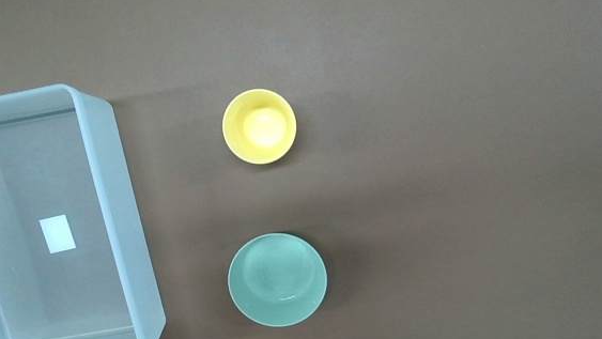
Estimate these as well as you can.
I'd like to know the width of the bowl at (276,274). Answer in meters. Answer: 0.125 meters.
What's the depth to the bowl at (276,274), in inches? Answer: 21.5 inches.
